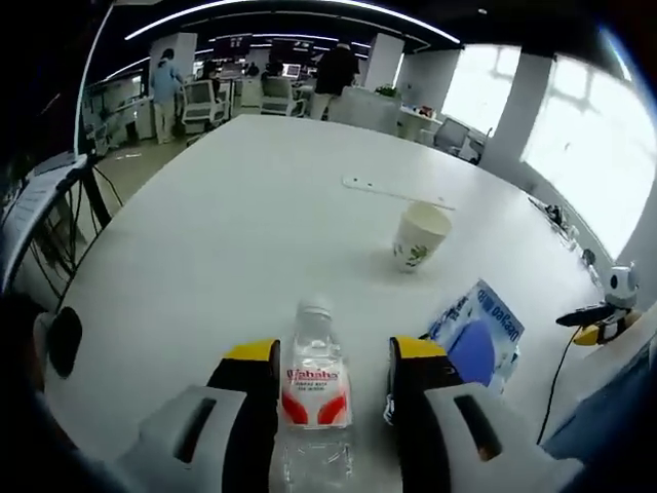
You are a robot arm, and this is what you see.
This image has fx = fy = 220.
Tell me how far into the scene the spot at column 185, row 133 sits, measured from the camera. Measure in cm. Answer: approx. 249.5 cm
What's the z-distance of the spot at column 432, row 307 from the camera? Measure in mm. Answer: approx. 258 mm
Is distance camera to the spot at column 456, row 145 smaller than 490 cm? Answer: yes
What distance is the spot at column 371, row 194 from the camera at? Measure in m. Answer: approx. 0.436 m
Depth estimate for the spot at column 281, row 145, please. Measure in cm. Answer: approx. 55.6 cm
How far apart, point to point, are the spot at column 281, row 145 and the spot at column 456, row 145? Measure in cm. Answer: approx. 273.6 cm
